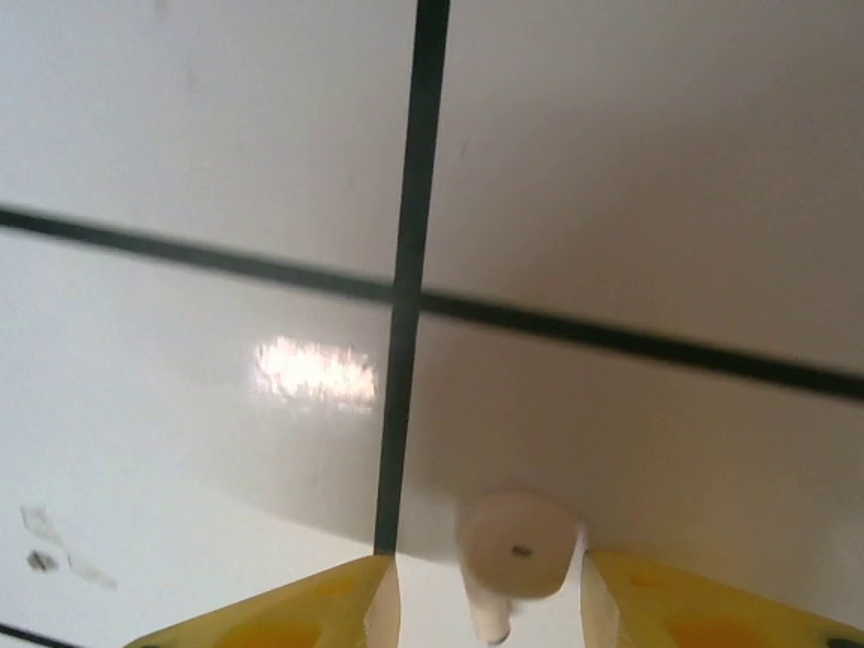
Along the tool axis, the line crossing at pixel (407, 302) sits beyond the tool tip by 1.1 cm.
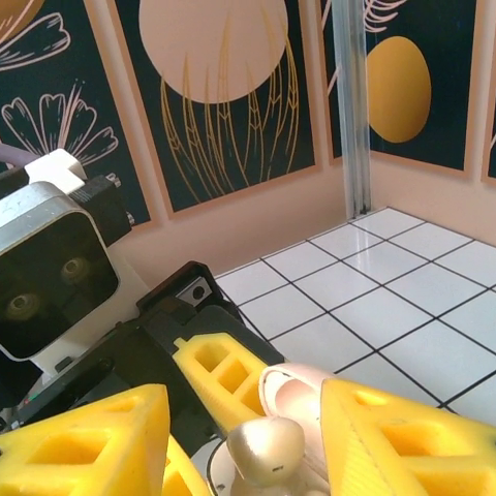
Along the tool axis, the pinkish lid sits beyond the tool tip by 0.9 cm.
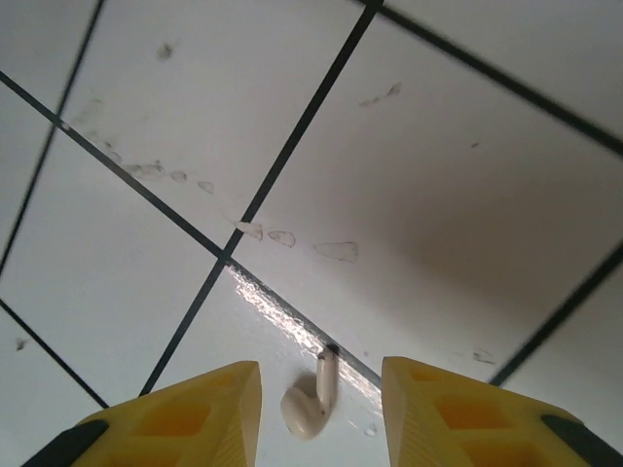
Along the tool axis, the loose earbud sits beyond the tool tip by 2.8 cm.
